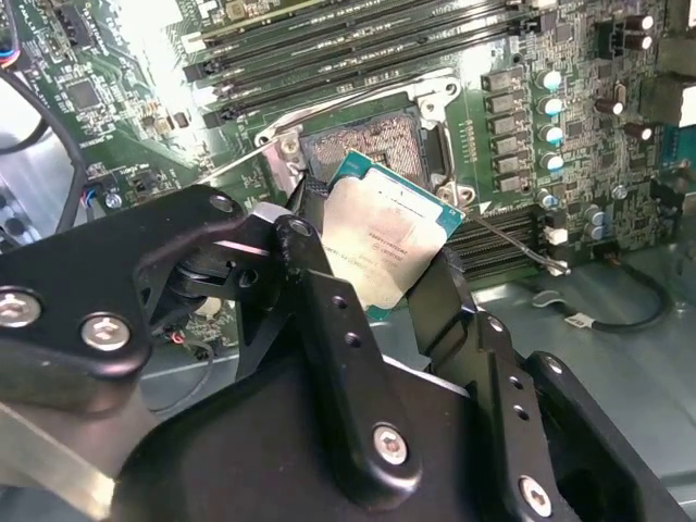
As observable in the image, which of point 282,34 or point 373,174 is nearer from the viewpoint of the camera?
point 373,174

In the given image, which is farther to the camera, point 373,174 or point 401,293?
point 401,293

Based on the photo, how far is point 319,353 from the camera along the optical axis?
77 millimetres

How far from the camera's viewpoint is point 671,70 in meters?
0.19

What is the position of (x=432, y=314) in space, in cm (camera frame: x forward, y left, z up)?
(14.0, -2.8, -1.9)

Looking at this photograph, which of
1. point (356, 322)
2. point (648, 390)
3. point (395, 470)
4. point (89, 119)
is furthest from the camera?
point (89, 119)

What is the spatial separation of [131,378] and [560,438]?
0.10 m

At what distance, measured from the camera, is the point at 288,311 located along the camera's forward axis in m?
0.09

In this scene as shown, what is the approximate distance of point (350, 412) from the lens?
0.216ft

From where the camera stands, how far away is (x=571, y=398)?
0.10m

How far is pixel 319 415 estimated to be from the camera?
71 millimetres

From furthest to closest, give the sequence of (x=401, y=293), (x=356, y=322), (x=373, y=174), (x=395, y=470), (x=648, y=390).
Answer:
(x=648, y=390)
(x=401, y=293)
(x=373, y=174)
(x=356, y=322)
(x=395, y=470)

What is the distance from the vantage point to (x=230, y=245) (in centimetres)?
10.5

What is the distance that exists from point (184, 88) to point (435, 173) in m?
0.13

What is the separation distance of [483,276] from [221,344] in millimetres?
169

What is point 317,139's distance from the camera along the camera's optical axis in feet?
0.70

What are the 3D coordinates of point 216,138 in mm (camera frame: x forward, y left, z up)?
(214, 65, 59)

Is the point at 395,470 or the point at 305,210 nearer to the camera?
the point at 395,470

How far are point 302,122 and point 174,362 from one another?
0.18 meters

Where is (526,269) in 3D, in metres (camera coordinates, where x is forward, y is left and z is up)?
(0.254, -0.107, -0.007)

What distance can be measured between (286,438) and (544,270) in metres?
0.23

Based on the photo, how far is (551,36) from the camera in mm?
196

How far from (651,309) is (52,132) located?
317mm
